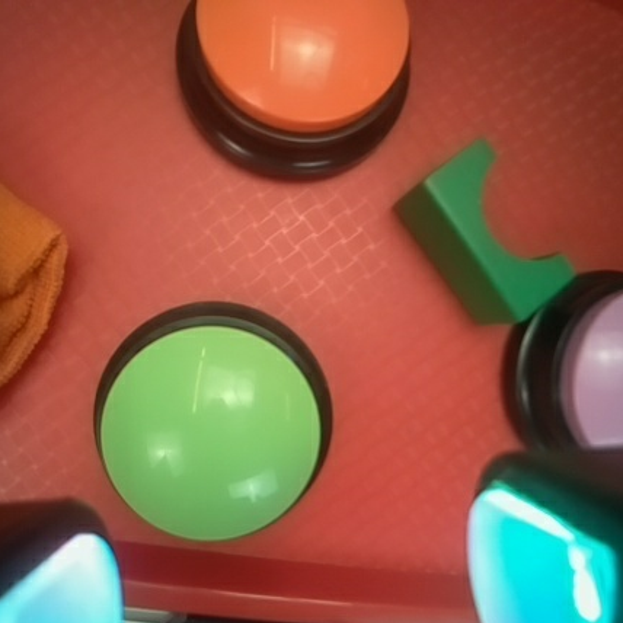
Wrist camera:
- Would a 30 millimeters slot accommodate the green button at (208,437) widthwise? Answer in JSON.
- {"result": false}
